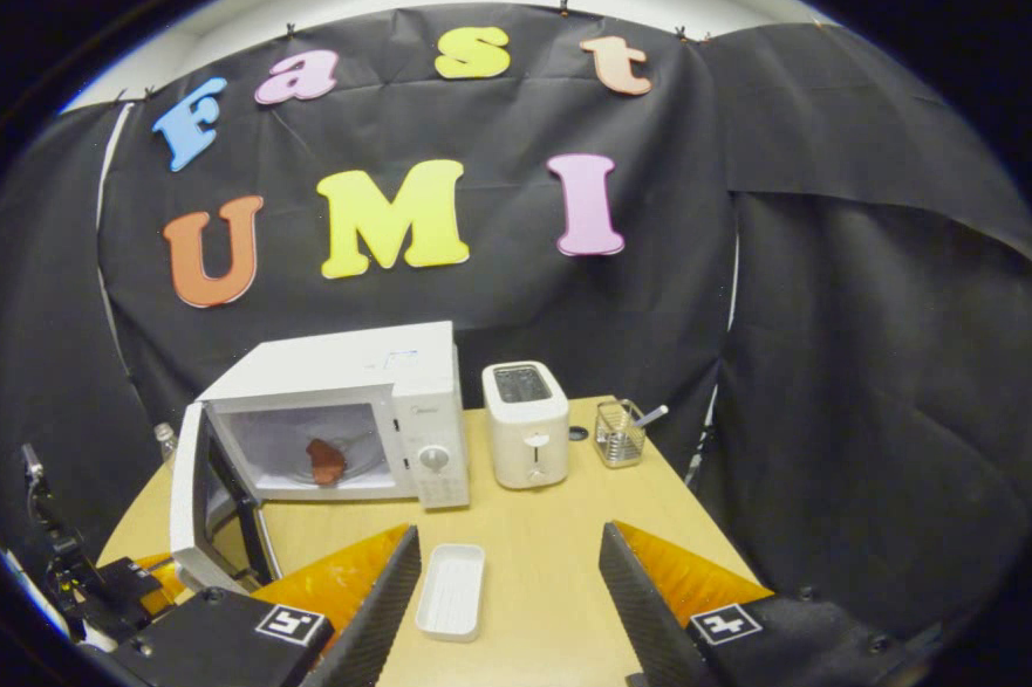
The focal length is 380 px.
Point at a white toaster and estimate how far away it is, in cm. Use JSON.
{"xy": [521, 392], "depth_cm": 61.9}
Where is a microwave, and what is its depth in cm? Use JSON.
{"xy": [334, 386], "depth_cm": 46.7}
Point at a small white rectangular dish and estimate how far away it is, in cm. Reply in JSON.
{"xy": [453, 574], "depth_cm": 42.9}
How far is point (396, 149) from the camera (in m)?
0.71
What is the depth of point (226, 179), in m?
0.62
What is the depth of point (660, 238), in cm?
84.4
